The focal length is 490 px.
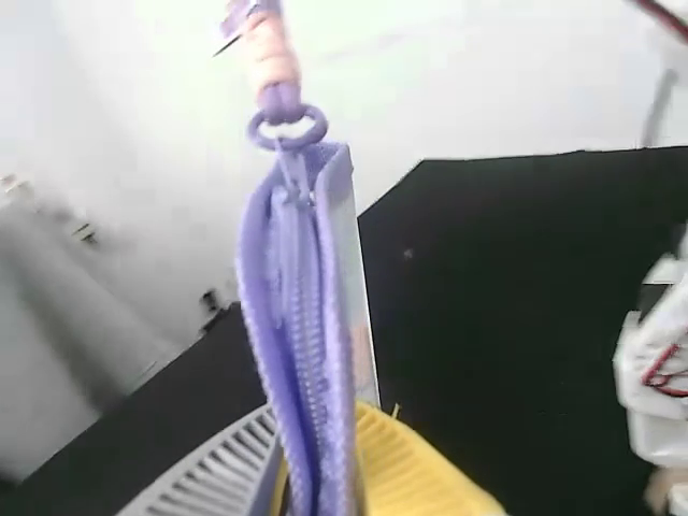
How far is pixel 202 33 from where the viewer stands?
1.362 metres

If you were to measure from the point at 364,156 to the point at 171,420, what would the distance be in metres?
0.825

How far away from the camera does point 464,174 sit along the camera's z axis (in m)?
0.716

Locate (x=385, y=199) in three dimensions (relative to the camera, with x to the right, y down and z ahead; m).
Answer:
(0.081, -0.082, 0.750)

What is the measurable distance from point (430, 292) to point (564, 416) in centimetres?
19.6

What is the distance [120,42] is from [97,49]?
143 millimetres

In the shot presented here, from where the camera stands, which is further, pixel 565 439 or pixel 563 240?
pixel 563 240

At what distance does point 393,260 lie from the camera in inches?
23.53

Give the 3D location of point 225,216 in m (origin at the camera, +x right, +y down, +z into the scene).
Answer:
(-0.431, -0.146, 1.958)

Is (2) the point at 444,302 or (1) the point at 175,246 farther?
(1) the point at 175,246

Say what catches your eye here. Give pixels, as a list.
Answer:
- pouch [306,324]
- ring [285,128]

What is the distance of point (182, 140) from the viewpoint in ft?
5.849

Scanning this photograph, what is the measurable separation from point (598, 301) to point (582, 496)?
181 millimetres

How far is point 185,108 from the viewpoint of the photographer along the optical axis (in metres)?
1.645

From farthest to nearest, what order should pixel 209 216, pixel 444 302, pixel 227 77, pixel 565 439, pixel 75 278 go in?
pixel 209 216, pixel 227 77, pixel 75 278, pixel 444 302, pixel 565 439

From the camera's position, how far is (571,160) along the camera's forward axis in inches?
25.07

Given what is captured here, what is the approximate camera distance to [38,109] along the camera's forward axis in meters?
1.779

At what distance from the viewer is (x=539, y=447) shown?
0.338m
